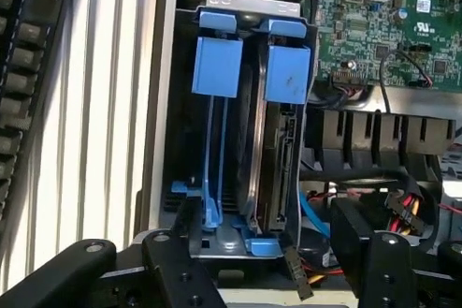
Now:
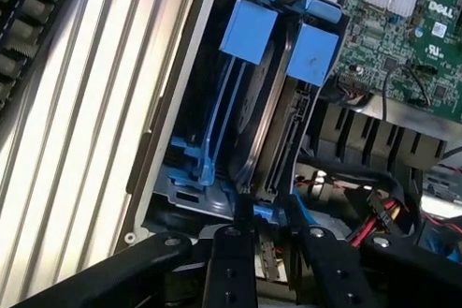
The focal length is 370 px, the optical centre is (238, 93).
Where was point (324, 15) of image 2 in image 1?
[289, 33]
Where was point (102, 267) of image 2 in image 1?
on the gripper
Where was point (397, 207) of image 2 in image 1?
[416, 201]
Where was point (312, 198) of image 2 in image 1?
[328, 210]
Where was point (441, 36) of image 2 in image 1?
[427, 11]
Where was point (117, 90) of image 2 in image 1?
[117, 141]
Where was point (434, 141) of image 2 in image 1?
[442, 122]
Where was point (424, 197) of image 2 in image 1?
[445, 182]
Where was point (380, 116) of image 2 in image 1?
[383, 107]
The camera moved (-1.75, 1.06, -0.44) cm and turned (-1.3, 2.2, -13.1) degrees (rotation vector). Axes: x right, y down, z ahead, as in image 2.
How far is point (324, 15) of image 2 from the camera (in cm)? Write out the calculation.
Match in image 1: (289, 33)
Lens distortion: small
Without the rotation = (289, 33) rotated by (1.3, -2.2, 13.1) degrees = (288, 36)
Shift in x = 288 - 324 = -36 px
Pixels from centre = 288 - 238 = 50 px
Depth = (focal length * move right - pixels from centre * move ahead) / shift = (370 * (-1.75) - 50 * (-0.44)) / (-36) = (-647.5 - (-22)) / (-36) = -625.5 / (-36) = 17.4 cm
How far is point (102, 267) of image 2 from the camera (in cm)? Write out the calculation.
Match in image 1: it moves with the camera, so can't triangulate
Estimated depth ~ 8.7 cm
